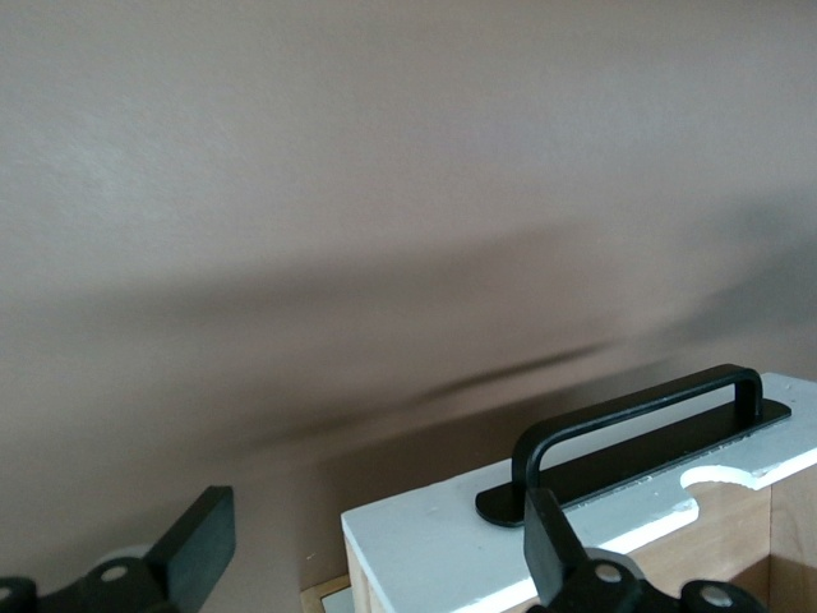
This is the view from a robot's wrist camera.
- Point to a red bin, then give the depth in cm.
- I can't answer that: there isn't a red bin in the photo.
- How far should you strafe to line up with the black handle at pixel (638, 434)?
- Something like 13.3 cm to the right.
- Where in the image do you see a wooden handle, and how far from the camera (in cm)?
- This photo doesn't show any wooden handle.
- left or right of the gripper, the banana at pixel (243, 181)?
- I can't spot any banana.
